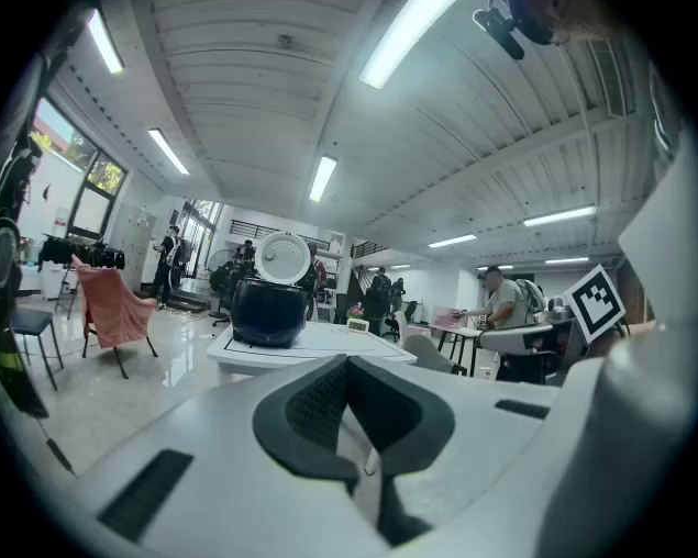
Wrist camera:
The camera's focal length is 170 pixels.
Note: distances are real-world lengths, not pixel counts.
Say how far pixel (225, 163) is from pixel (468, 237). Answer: Roughly 4.94 m
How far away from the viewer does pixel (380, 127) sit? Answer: Roughly 1.49 m
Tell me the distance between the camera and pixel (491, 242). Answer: Roughly 3.61 m
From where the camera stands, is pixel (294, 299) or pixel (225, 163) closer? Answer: Pixel (294, 299)
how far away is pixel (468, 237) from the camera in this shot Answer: Roughly 2.96 m
